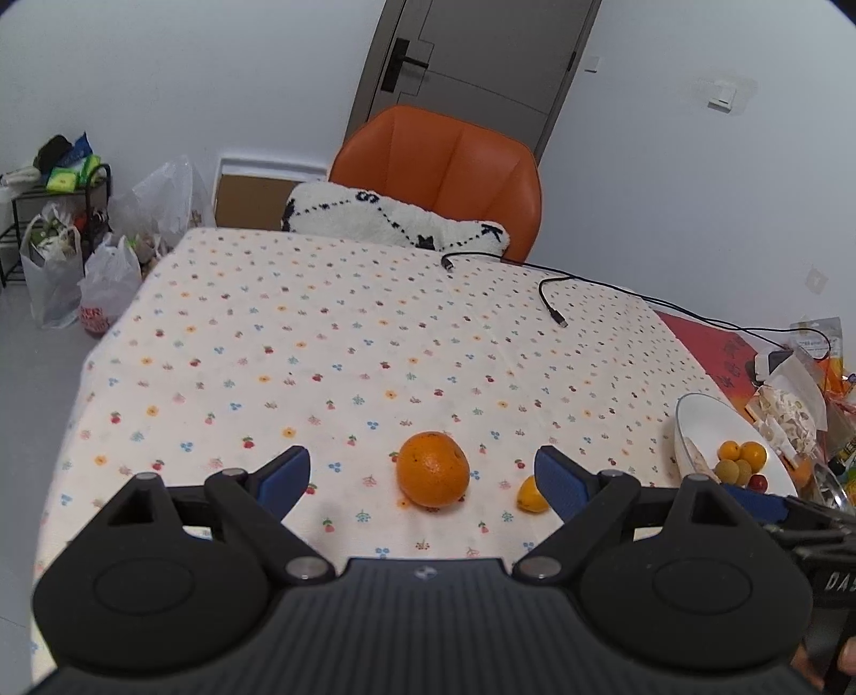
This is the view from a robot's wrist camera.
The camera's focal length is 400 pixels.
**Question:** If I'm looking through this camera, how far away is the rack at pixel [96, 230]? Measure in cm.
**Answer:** About 112.5 cm.

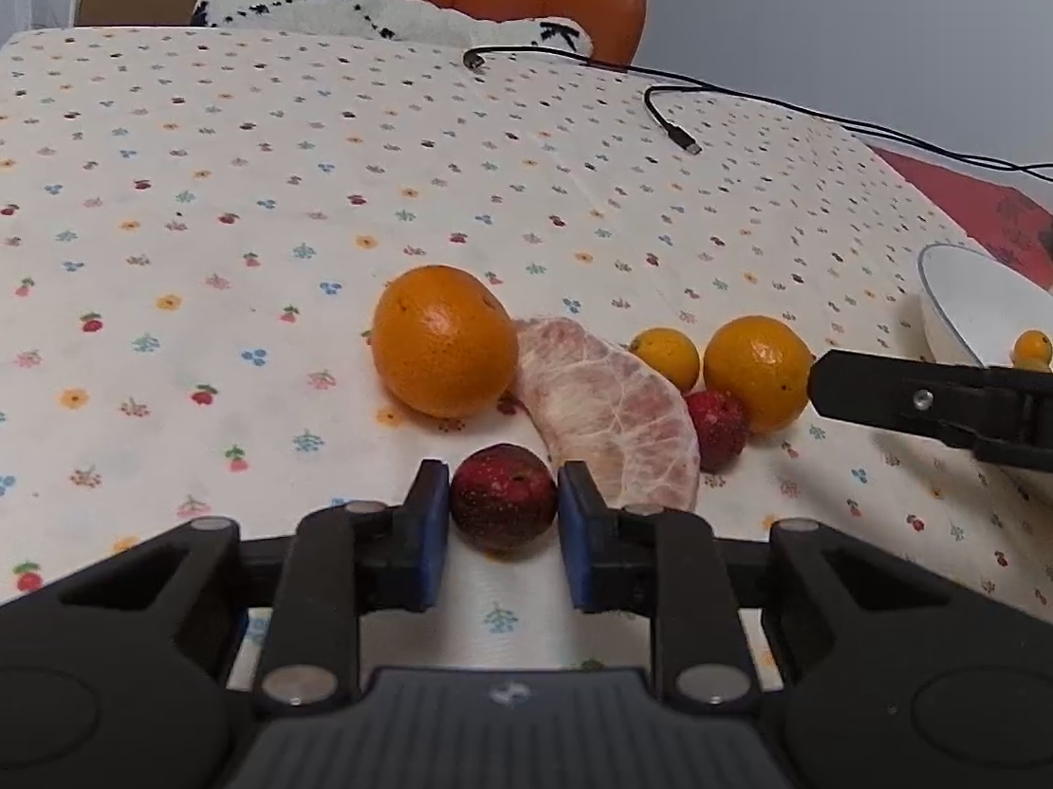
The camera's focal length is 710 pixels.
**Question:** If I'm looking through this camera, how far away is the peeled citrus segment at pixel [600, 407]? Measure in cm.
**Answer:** About 18.4 cm.

